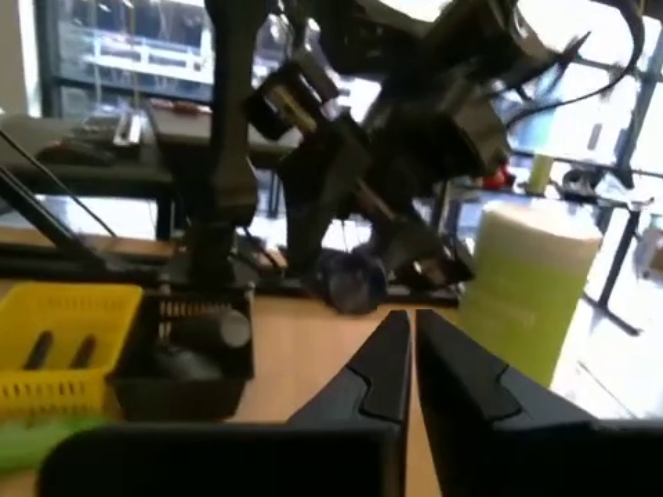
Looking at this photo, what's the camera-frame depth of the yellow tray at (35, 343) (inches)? 18.3 inches
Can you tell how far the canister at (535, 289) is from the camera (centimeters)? 35.5 centimeters
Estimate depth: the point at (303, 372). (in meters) 0.487 meters
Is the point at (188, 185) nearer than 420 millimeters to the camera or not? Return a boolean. false
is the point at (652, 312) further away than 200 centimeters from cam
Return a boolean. true
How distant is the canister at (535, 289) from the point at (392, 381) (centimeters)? 32.9 centimeters
